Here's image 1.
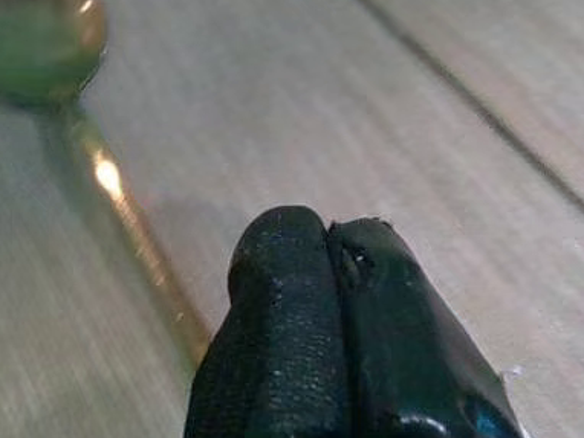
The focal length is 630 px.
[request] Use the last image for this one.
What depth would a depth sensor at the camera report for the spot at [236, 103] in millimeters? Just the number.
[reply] 180
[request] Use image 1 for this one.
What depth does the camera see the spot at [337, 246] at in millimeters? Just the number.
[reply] 83
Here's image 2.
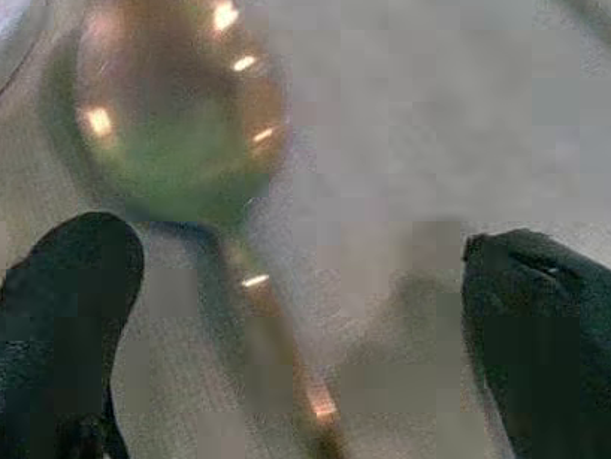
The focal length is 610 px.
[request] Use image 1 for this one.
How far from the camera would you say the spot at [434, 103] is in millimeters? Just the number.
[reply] 187
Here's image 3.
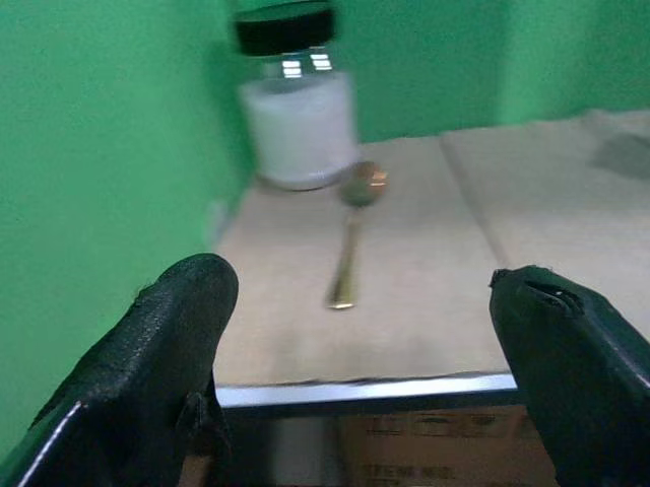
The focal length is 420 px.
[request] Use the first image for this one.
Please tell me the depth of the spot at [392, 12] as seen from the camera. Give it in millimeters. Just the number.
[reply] 200
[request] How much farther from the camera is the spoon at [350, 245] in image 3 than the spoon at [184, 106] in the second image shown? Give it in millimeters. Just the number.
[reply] 249
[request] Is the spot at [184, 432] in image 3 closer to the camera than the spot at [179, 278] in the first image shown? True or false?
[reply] true
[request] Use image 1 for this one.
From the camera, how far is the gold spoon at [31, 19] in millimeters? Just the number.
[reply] 167
